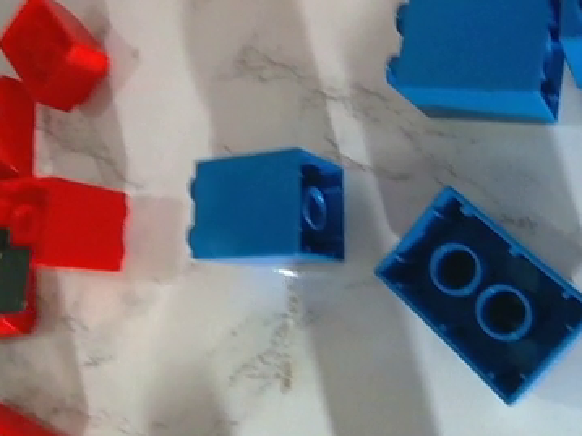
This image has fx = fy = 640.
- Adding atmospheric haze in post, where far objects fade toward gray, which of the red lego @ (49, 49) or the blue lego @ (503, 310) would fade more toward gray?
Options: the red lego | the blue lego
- the red lego
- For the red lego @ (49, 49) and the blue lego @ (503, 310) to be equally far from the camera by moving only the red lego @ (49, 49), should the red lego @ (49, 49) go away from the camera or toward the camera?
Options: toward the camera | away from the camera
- toward the camera
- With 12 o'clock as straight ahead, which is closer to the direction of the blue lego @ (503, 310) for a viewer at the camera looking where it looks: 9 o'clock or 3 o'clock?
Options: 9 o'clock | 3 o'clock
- 3 o'clock
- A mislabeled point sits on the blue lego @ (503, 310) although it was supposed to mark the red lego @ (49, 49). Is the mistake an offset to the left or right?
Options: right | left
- right
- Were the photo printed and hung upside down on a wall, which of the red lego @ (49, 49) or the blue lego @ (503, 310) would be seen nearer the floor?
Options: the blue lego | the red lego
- the red lego
